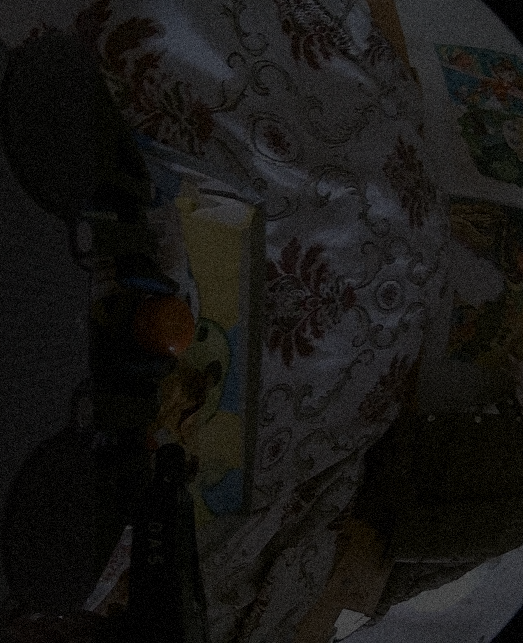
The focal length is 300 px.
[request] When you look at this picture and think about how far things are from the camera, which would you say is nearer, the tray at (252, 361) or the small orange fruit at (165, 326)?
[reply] I'd say the small orange fruit.
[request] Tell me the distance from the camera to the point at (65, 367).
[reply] 53 mm.
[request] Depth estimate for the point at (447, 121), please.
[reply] The depth is 578 mm.
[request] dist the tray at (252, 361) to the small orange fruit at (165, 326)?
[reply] Around 158 mm, point to point.
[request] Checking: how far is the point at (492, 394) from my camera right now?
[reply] I'd estimate 750 mm.
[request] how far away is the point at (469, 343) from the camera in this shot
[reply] The depth is 769 mm.
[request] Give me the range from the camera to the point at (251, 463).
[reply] Roughly 303 mm.
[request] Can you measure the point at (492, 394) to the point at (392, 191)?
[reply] Roughly 868 mm in a straight line.
